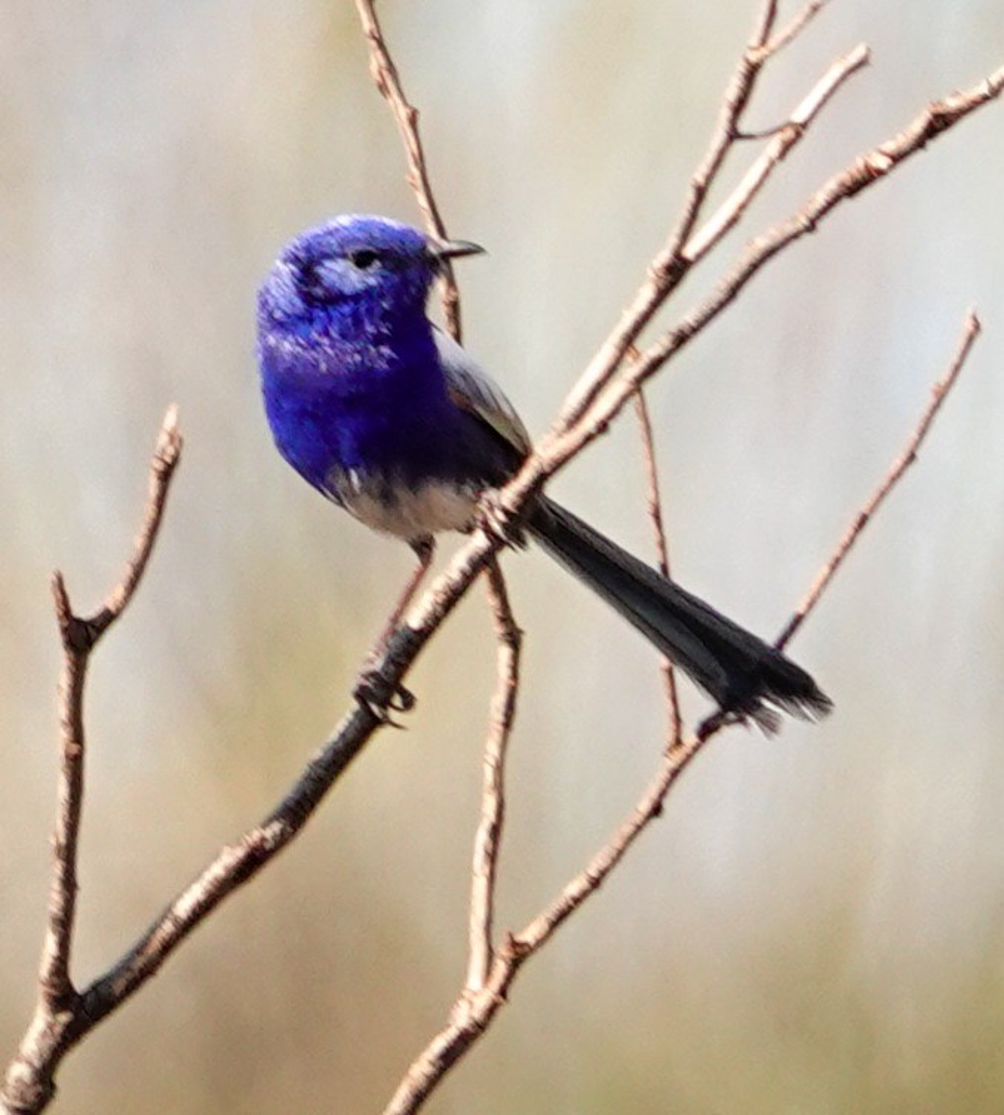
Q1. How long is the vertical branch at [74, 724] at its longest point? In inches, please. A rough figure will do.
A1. 3

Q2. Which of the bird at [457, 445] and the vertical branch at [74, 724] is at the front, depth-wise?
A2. vertical branch

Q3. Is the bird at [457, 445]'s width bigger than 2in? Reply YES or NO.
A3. NO

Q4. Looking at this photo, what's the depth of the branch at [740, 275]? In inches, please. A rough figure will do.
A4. 10

